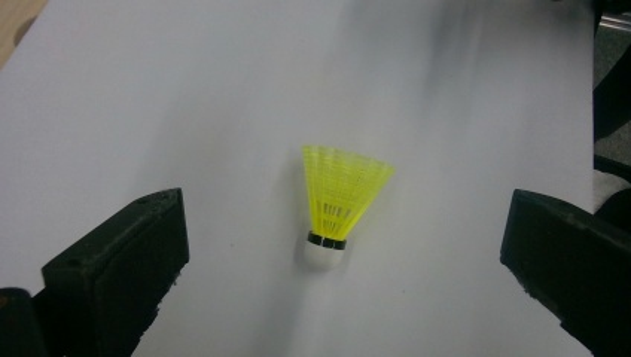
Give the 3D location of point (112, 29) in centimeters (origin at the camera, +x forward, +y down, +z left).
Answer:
(30.4, -14.2, 19.3)

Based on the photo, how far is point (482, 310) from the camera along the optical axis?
0.736 feet

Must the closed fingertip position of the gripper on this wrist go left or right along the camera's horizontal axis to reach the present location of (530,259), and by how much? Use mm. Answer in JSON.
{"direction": "right", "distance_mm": 43}

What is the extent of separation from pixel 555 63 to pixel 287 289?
299 millimetres

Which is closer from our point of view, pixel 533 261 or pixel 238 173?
pixel 533 261

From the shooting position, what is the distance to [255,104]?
277 mm

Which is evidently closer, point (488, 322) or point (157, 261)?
point (157, 261)

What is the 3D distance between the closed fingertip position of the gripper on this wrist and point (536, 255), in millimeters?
58

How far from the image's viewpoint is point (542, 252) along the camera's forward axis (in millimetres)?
75

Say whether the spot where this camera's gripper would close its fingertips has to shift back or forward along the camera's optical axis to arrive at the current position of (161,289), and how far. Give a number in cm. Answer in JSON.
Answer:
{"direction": "back", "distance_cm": 3.9}

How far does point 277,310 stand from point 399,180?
0.133 metres

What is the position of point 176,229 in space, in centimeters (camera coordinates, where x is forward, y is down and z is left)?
(7.9, 1.3, 3.4)

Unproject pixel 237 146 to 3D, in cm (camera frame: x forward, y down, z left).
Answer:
(26.6, -2.7, 6.4)

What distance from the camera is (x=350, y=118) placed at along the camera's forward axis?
27.2cm

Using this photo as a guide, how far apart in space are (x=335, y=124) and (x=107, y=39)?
230 mm

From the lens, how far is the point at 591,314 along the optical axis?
0.212 ft

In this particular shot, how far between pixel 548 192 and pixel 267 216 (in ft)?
0.717

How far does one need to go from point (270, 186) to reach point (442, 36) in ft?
0.683

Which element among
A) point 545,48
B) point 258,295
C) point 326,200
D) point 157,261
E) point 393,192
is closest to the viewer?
point 157,261

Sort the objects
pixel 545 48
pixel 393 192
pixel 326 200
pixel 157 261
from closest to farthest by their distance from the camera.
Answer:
pixel 157 261 → pixel 326 200 → pixel 393 192 → pixel 545 48

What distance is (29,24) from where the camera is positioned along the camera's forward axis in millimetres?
319

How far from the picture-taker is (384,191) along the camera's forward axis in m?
0.252

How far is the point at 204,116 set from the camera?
27.4 centimetres

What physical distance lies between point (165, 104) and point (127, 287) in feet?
0.822

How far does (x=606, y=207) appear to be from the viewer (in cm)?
31.0

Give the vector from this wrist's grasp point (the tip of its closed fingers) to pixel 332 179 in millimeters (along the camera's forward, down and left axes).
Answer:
(93, -7, -1)

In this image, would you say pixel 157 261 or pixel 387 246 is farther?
pixel 387 246
